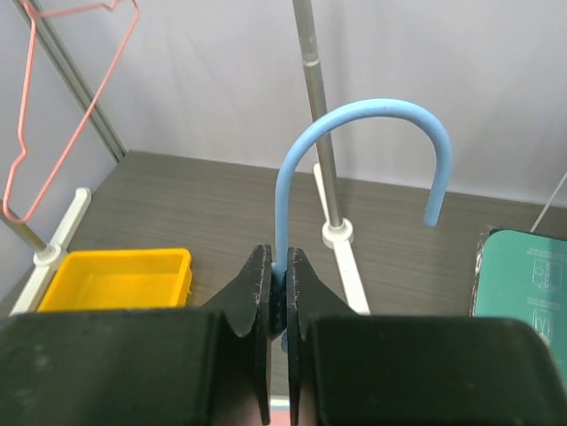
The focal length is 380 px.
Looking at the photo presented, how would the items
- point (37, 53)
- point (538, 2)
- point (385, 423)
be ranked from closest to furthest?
point (385, 423) < point (538, 2) < point (37, 53)

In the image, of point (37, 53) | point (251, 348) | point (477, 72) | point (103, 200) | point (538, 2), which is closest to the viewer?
point (251, 348)

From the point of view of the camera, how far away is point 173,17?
669 millimetres

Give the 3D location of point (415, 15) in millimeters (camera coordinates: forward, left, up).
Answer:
(546, -192, 289)

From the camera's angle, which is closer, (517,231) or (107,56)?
(517,231)

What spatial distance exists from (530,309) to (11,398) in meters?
0.612

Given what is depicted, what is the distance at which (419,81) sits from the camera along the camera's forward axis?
619 millimetres

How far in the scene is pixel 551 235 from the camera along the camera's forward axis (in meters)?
0.665

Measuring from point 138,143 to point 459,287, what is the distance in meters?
0.810

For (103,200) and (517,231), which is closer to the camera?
(517,231)

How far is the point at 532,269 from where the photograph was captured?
1.727ft

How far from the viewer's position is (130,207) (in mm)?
862

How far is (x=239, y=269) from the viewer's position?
2.328 ft

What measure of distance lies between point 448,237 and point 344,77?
0.343 m

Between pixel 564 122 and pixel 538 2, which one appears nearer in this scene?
pixel 538 2

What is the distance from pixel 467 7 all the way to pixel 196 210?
60.8 centimetres

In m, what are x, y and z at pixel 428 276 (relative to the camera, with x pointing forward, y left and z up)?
(0.644, -0.249, -0.108)

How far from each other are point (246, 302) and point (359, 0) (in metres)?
0.586

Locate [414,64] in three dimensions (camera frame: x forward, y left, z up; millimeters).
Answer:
(602, -210, 238)

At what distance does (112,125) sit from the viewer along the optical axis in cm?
94.8

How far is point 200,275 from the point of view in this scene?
71.4 centimetres

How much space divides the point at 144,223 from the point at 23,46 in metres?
0.411

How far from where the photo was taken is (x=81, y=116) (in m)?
0.883
